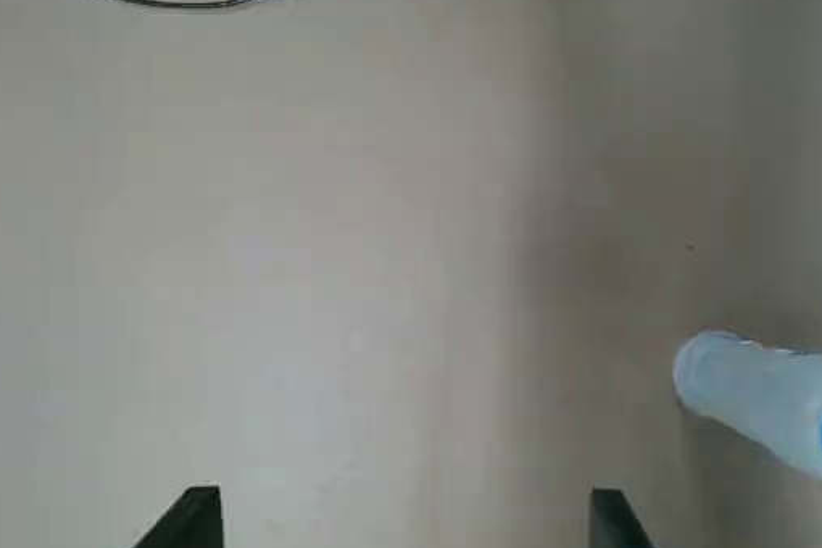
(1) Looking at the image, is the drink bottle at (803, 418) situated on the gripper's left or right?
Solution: Right
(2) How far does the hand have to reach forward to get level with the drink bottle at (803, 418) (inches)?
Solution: About 10.7 inches
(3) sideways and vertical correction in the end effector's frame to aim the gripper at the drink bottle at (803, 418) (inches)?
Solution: Right by 10.0 inches / down by 2.7 inches
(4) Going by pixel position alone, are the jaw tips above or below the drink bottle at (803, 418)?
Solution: Below
